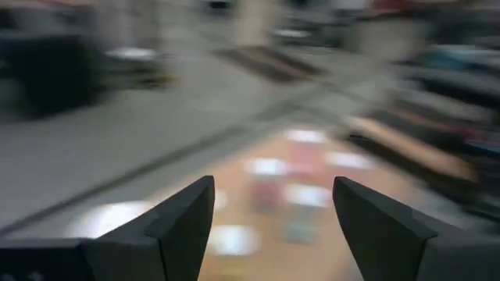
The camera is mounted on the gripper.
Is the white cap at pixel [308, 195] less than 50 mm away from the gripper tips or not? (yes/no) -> no
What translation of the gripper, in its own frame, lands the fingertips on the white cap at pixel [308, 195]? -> 41 mm right; 70 mm down; 106 mm forward
